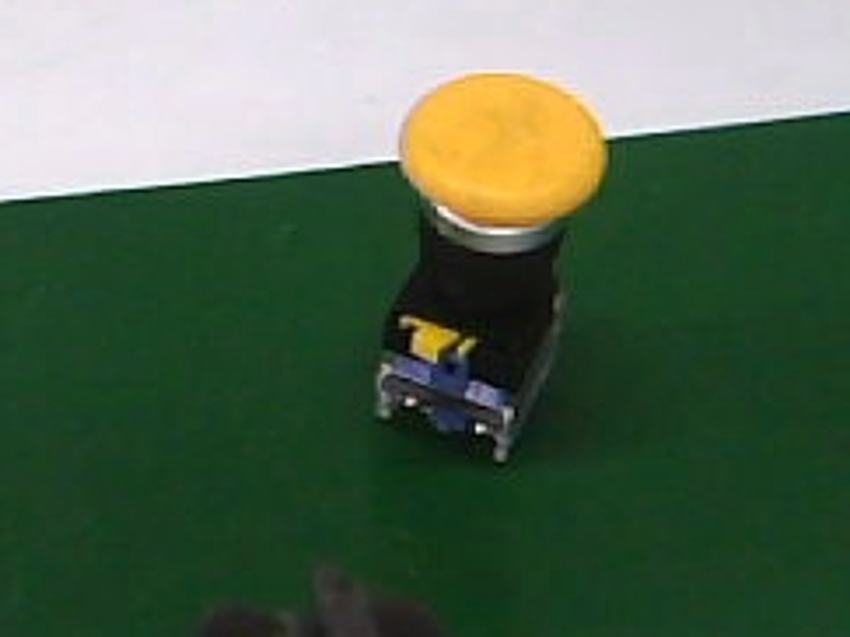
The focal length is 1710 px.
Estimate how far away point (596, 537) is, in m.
0.347
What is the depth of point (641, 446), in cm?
36.2
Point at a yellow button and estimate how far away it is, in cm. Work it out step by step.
Pixel: (501, 148)
Endpoints: (400, 150), (603, 150)
Size in pixels = 603 - 400 = 203 px
Physical size ≈ 3.6 cm
Depth = focal length · physical size / size in pixels = 1710 · 3.6 / 203 = 30.3 cm
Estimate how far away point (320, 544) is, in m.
0.344
